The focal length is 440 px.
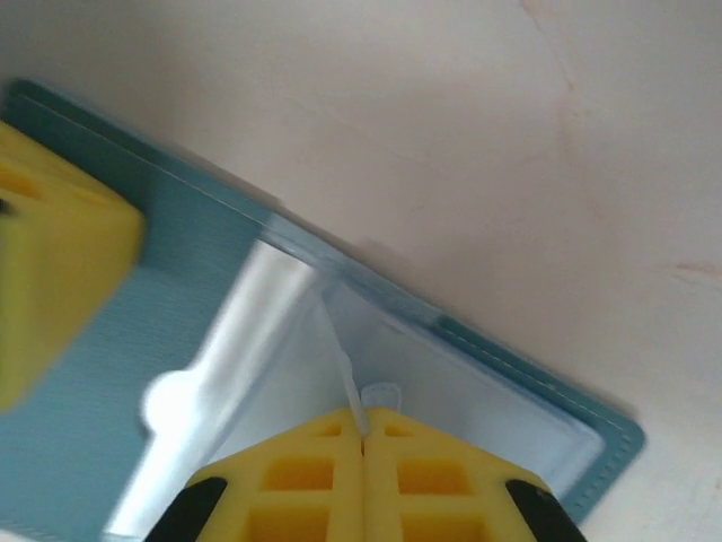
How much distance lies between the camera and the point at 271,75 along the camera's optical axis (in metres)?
0.089

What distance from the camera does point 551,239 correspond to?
0.313 feet

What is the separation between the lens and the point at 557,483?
0.364 ft

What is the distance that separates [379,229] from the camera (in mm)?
96

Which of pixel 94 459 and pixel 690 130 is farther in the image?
pixel 94 459

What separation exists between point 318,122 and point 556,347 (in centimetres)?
7.3

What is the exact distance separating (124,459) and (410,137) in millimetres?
107

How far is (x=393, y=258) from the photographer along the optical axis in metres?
0.098

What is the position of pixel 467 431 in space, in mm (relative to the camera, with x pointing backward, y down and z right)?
(-107, 39, 26)

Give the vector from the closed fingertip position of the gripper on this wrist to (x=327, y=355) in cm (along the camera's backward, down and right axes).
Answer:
(-0.9, -1.4, -0.9)

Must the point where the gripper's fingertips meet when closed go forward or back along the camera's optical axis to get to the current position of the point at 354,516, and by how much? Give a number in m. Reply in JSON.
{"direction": "back", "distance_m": 0.039}

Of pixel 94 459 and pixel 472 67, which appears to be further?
pixel 94 459

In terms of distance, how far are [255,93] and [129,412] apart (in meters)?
0.083

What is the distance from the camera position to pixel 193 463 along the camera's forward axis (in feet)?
0.371

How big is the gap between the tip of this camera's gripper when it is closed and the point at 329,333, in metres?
0.022

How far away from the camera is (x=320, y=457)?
7.0cm

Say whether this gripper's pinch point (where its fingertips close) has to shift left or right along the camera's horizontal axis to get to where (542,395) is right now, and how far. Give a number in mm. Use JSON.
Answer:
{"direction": "right", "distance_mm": 42}

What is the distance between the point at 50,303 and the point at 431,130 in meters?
0.075

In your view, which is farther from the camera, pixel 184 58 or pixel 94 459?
pixel 94 459

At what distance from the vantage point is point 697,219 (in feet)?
0.305

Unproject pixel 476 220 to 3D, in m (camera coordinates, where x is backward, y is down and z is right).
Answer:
(-0.095, -0.011, 0.025)

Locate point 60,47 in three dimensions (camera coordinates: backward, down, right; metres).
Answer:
(-0.089, -0.045, -0.060)

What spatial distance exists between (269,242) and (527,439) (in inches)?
3.07

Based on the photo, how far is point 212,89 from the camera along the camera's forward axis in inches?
3.53
